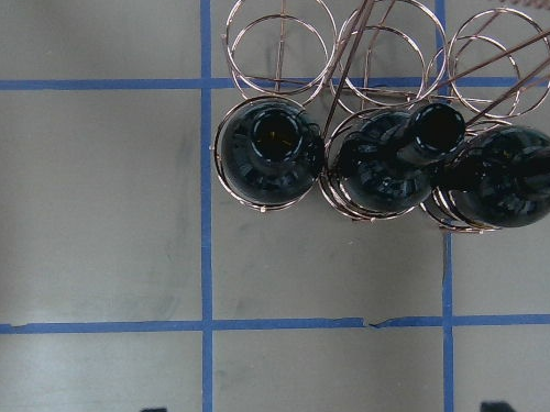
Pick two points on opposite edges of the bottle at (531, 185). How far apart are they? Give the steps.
Real size: about 6.2 cm
Edge pixels: (531, 129), (531, 222)
Size in pixels = 222 - 129 = 93 px
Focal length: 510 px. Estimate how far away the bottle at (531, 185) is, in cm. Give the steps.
Depth = focal length * real size / size in pixels = 510 * 6.2 / 93 = 34.0 cm
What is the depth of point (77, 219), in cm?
49.5
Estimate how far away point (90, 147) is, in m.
0.50
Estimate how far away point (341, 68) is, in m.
0.50
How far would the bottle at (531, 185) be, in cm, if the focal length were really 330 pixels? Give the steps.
Depth = focal length * real size / size in pixels = 330 * 6.2 / 93 = 22.0 cm
